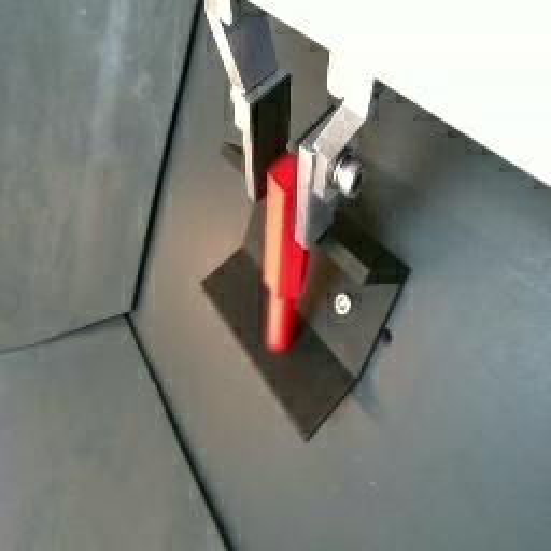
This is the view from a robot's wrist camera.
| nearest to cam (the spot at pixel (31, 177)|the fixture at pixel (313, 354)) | The fixture at pixel (313, 354). |
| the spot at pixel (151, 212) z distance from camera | 387 millimeters. |
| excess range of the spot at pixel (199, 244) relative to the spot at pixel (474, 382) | 161 millimeters. |
